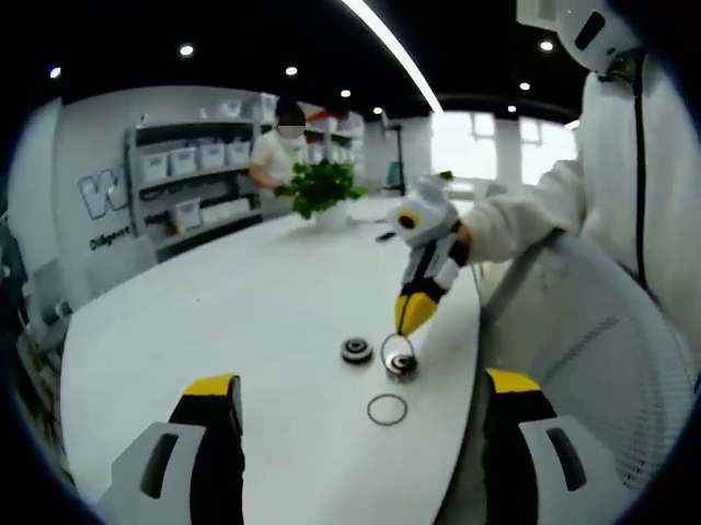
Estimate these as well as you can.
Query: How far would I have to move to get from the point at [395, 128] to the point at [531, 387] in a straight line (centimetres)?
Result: About 245.2 centimetres.
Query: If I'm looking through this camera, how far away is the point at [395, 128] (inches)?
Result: Approximately 79.4 inches.
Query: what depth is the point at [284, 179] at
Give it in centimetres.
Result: Roughly 150.8 centimetres from the viewpoint.
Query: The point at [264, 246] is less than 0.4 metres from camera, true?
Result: Nope.
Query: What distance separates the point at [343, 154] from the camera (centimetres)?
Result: Around 391.8 centimetres.
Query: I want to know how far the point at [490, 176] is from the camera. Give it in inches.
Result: Around 159.8 inches.
